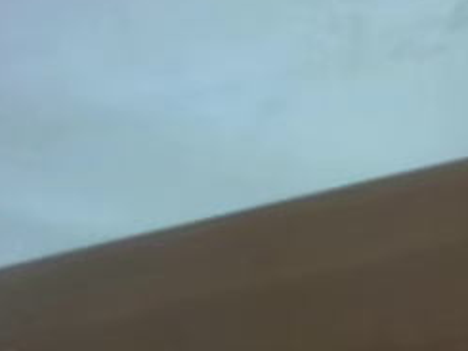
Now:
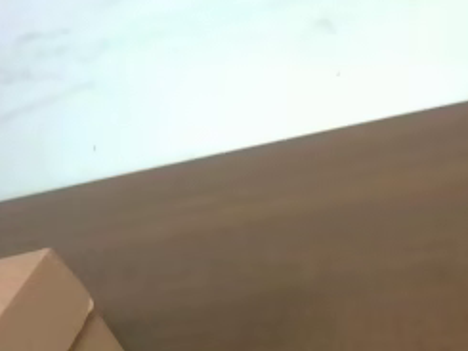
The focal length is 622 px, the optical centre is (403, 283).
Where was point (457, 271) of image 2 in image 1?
[403, 347]
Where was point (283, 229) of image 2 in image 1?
[237, 306]
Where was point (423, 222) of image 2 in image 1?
[370, 297]
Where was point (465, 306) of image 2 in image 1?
out of view
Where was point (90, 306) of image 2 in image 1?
out of view
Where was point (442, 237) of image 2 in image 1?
[388, 312]
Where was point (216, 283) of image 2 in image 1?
out of view
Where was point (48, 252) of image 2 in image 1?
out of view
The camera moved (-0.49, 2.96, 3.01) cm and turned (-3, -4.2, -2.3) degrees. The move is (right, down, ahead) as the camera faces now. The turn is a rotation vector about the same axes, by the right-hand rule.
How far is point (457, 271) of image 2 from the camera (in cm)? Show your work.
Match in image 1: (403, 347)
Lens distortion: small
Without the rotation = (403, 347) rotated by (3, 4.2, 2.3) degrees = (447, 315)
Shift in y = 315 - 271 = 44 px
Pixels from centre = 315 - 283 = 32 px
Depth = (focal length * move down - pixels from centre * move ahead) / shift = (622 * 2.96 - 32 * 3.01) / 44 = (1841.12 - 96.32) / 44 = 1744.8 / 44 = 39.7 cm
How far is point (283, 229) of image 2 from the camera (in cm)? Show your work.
Match in image 1: (237, 306)
Lens distortion: small
Without the rotation = (237, 306) rotated by (3, 4.2, 2.3) degrees = (285, 268)
Shift in y = 268 - 229 = 39 px
Pixels from centre = 268 - 283 = -15 px
Depth = (focal length * move down - pixels from centre * move ahead) / shift = (622 * 2.96 - (-15) * 3.01) / 39 = (1841.12 - (-45.15)) / 39 = 1886.27 / 39 = 48.4 cm
